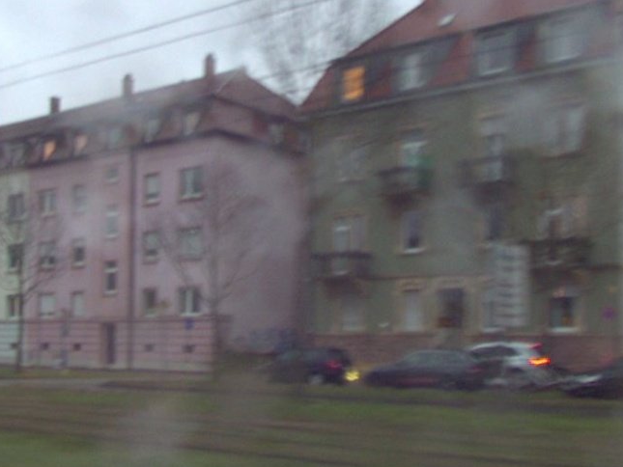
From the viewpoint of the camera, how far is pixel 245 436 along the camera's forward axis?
13.5 metres

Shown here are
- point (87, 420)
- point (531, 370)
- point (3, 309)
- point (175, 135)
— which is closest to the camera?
point (87, 420)

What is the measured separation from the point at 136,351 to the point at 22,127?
24760mm

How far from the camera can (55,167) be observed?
56989mm

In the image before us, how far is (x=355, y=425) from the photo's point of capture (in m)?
16.4

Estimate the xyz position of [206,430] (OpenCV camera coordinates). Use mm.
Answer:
(-1584, 2882, 14209)

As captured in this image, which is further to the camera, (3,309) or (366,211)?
(3,309)

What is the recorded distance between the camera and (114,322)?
52.8 meters

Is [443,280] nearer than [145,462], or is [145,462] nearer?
[145,462]

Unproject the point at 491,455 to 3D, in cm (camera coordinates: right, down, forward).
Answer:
(209, 254, 1143)

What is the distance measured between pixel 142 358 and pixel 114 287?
4580mm

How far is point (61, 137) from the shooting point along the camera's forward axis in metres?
58.9

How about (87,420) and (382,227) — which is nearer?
(87,420)

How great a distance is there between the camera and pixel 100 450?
10.7 m

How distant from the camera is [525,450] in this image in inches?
480

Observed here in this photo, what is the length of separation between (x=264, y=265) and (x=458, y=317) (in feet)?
43.0

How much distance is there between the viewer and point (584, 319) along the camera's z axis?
38026 millimetres

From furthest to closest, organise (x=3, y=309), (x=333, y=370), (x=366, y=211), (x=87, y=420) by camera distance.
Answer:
(x=3, y=309) > (x=366, y=211) > (x=333, y=370) > (x=87, y=420)

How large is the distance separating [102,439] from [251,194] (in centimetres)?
3964

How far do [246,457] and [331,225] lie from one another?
3469 centimetres

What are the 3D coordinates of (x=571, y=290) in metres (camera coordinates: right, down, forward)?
(9.99, 2.23, 38.69)

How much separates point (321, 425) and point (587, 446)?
4954 mm

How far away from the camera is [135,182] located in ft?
175
